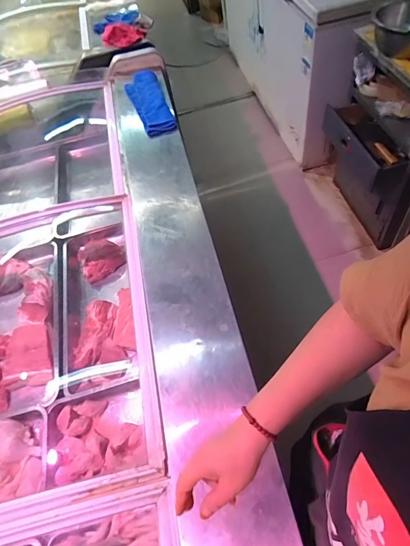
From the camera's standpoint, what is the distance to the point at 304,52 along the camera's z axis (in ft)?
5.161

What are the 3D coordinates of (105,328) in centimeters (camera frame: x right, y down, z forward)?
(-29.4, 16.6, 107.4)

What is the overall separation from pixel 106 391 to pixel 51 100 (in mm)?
1167

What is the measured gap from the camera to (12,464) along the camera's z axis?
0.892 m

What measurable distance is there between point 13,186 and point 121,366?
0.945 m

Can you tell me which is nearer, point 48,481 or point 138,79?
point 48,481

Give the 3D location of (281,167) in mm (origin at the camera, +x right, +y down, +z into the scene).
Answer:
(458, -622, 2094)

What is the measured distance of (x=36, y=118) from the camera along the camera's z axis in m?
1.508

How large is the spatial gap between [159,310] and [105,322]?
0.358 m

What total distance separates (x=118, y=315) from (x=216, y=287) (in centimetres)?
44.1

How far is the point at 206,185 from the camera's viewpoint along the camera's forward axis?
2.179 meters

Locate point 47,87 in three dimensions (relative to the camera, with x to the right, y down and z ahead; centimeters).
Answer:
(-60.0, -70.9, 142.8)

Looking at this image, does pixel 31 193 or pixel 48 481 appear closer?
pixel 48 481

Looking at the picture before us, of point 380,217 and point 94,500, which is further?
point 380,217

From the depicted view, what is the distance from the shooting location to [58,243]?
49.46 inches

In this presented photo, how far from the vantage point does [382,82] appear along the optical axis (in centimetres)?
146.7

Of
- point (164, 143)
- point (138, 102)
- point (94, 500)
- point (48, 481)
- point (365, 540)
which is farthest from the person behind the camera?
point (138, 102)

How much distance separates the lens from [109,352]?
103.4 centimetres

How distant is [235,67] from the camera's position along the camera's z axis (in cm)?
253.5

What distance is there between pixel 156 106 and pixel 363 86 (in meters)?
0.896

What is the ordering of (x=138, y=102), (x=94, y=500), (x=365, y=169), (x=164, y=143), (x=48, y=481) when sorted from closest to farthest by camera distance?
(x=94, y=500) → (x=48, y=481) → (x=164, y=143) → (x=138, y=102) → (x=365, y=169)

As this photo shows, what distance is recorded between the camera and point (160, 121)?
1.172m

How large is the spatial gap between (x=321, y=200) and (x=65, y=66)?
1316mm
